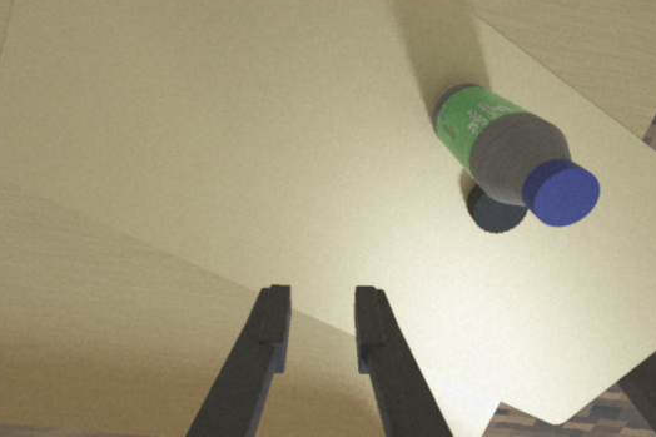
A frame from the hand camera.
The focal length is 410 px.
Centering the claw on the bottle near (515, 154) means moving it 97 millimetres right and 19 millimetres up.
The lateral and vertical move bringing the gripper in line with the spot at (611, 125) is 228 millimetres right and 3 millimetres up.
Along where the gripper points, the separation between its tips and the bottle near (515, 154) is 92 millimetres.
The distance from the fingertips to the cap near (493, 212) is 249 millimetres.
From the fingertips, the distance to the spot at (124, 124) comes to 259 millimetres.
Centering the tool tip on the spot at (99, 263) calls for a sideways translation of 207 millimetres left.
